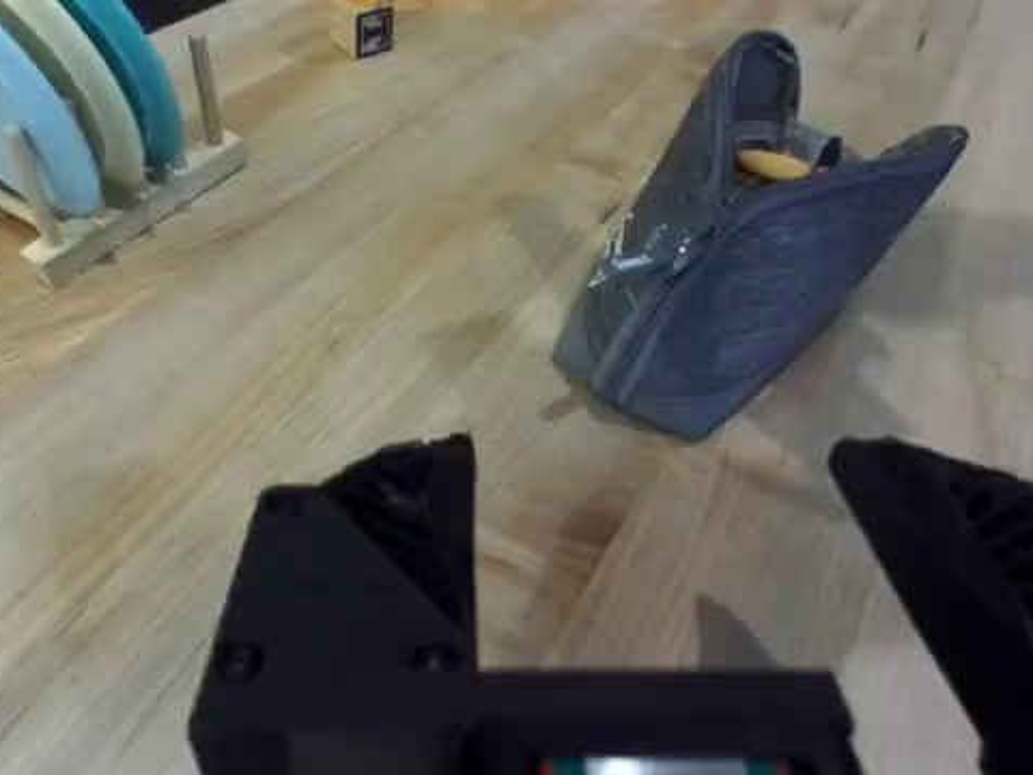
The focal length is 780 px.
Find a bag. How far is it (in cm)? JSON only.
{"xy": [767, 237], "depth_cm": 30.5}
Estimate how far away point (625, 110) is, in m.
0.509
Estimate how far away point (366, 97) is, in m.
0.480
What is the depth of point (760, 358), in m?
0.330
